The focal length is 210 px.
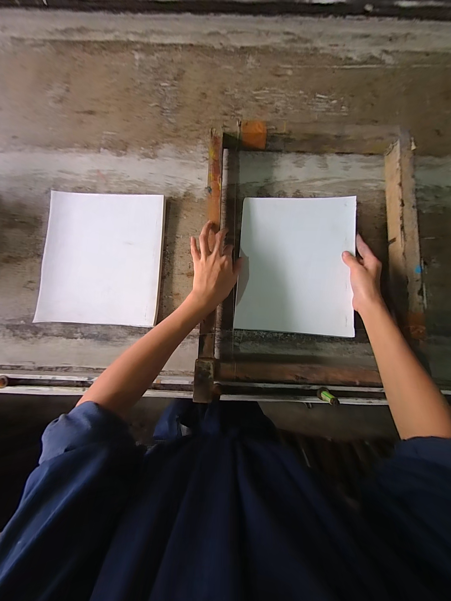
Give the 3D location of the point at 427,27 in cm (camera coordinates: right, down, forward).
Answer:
(49.0, -66.0, 49.8)

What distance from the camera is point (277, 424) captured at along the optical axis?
115.7 centimetres

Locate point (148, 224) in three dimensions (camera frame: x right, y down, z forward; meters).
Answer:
(-0.161, -0.158, 0.428)

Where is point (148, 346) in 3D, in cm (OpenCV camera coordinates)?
(-10.9, 6.5, 28.9)

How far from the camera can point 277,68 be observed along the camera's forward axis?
484 millimetres

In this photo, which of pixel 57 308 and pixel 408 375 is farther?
pixel 57 308

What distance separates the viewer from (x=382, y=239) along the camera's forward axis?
42.8 cm

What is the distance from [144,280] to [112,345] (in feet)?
0.48

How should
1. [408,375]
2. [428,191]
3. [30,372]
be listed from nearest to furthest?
[408,375] → [30,372] → [428,191]

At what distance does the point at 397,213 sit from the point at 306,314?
0.878ft

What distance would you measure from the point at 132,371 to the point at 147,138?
0.51 metres

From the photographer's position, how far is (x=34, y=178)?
1.478 feet

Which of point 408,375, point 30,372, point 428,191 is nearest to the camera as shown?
point 408,375

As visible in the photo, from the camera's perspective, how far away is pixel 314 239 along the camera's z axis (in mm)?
405

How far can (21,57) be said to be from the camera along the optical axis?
0.49 metres

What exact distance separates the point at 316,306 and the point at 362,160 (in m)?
0.36

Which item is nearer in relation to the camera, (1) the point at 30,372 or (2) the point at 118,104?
(1) the point at 30,372

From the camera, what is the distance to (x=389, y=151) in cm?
43.1

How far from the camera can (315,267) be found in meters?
0.40

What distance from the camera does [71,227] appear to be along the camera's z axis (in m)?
0.42

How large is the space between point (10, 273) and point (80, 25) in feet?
2.07

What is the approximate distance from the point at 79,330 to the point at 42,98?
546 millimetres

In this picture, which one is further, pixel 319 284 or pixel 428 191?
pixel 428 191
